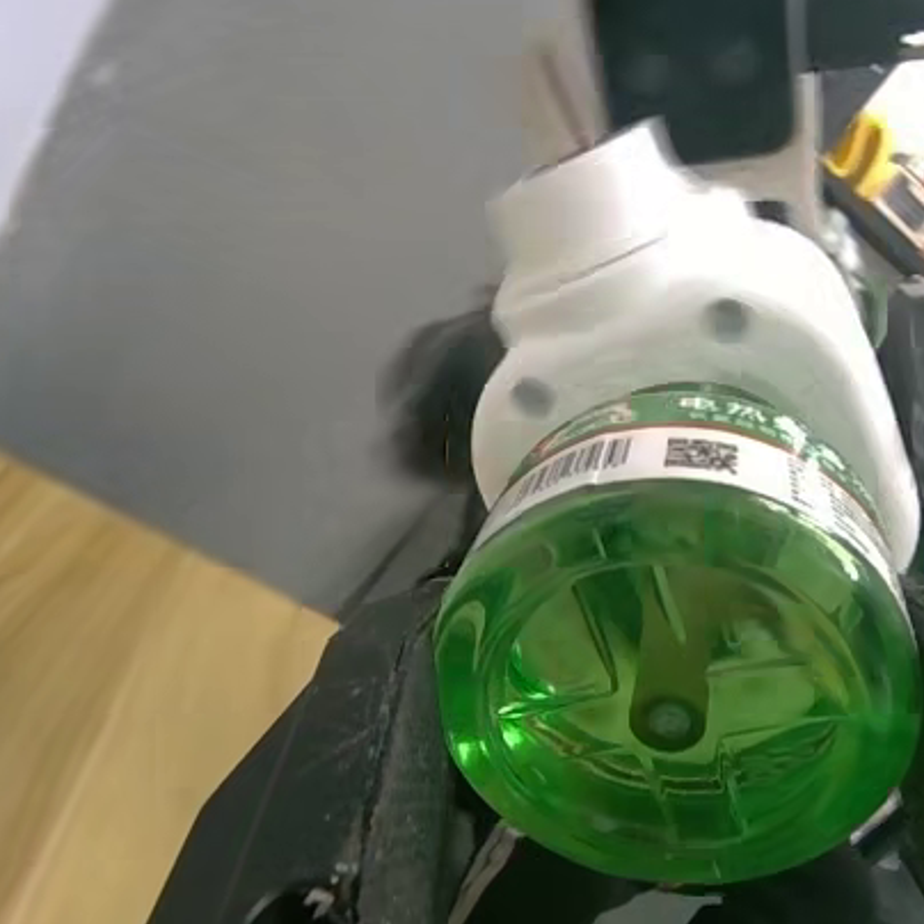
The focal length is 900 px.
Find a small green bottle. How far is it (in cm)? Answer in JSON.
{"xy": [678, 673], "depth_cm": 8.5}
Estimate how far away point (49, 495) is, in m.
0.509
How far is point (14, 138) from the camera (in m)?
0.527
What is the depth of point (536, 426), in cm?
11.8
